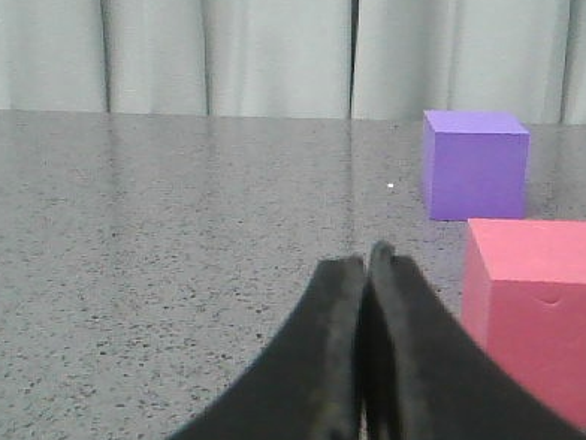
Say the depth of the purple block at pixel 476,165. [cm] Format: JSON Answer: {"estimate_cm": 46.1}
Which would the camera see as farther away: pixel 402,219 or the pink-red block at pixel 558,318? Format: JSON Answer: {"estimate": "pixel 402,219"}
How far is pixel 148,29 from me, looking through this camera? [cm] Format: JSON Answer: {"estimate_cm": 70.8}
